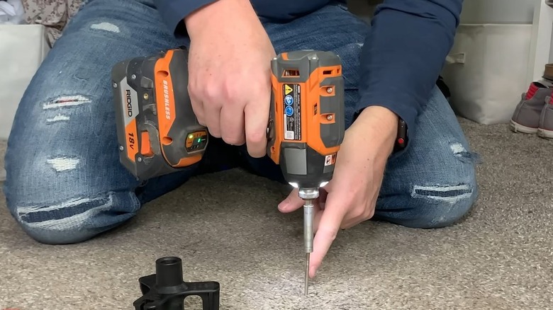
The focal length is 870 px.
Which is farther from the spot the photo was taken from, the orange and black power tool located at [186, 139] or the gray sneaker located at [529, 109]?
[A] the gray sneaker
[B] the orange and black power tool
[A] the gray sneaker
Which is farther from the spot the photo was taken from, the white bag located at [488, 71] or the spot at [149, 67]?
[A] the spot at [149, 67]
[B] the white bag located at [488, 71]
[B] the white bag located at [488, 71]
Which is farther from the spot the photo was taken from, the spot at [521, 249] or the spot at [298, 131]?
[A] the spot at [298, 131]
[B] the spot at [521, 249]
[B] the spot at [521, 249]
Can you tell how far the spot at [164, 151] is from the camera?
[A] 1026 millimeters
[B] 601 millimeters
[C] 352 millimeters
[D] 1752 millimeters
[A] 1026 millimeters
